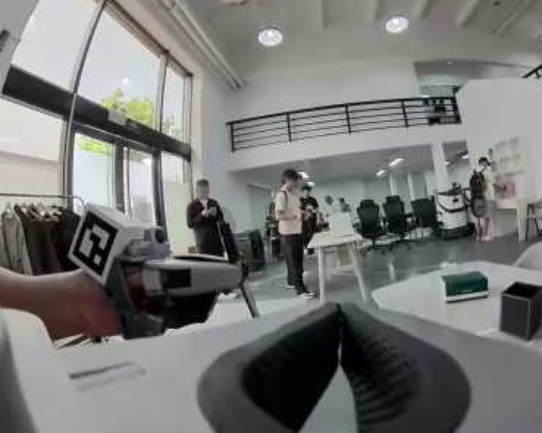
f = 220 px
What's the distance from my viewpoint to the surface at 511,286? 0.35 m.
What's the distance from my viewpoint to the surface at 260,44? 5.35 m.
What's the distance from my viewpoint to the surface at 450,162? 5.14 m.
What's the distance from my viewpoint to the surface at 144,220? 3.54 m.
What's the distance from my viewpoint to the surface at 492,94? 2.61 m.
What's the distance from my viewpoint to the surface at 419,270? 2.72 m.
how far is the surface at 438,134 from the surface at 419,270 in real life 3.81 m.
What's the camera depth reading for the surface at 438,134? 4.20 m.
